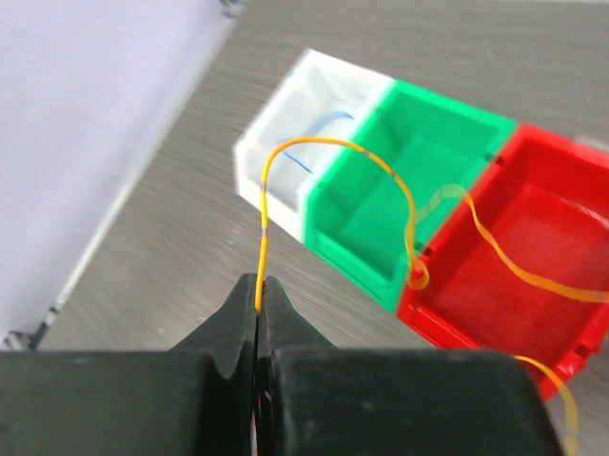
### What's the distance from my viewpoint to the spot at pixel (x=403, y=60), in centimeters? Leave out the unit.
50.7

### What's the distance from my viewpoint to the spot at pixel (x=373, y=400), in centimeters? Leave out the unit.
3.2

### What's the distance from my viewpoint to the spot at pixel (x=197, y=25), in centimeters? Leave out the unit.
74.3

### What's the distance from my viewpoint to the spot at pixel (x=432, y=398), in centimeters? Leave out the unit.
3.2

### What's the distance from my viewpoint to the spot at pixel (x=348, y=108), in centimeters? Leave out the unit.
51.3

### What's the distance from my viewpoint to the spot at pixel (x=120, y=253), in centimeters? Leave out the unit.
61.6

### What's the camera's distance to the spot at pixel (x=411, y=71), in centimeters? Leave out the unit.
49.7

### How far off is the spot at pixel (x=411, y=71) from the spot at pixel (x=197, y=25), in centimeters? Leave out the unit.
44.8

